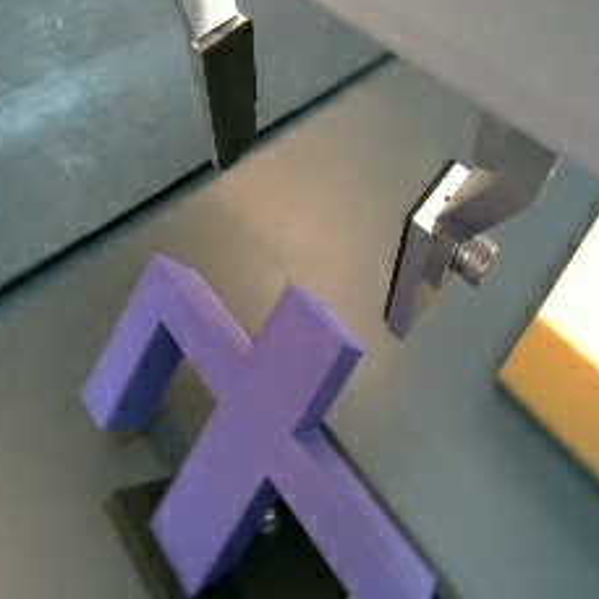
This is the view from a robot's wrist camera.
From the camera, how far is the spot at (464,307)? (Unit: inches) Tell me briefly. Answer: The camera is 11.4 inches from the spot at (464,307).
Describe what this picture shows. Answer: Two metal gripper fingers hover over a grey surface near a purple, roughly X-shaped piece with a bent arm, with part of a yellow block at the right edge.
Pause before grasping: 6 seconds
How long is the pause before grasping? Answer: The pause before grasping is 6 seconds.
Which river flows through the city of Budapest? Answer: The Danube
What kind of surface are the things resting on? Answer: A smooth, plain grey surface
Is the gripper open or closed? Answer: The gripper is open, with a wide gap between its two fingers.
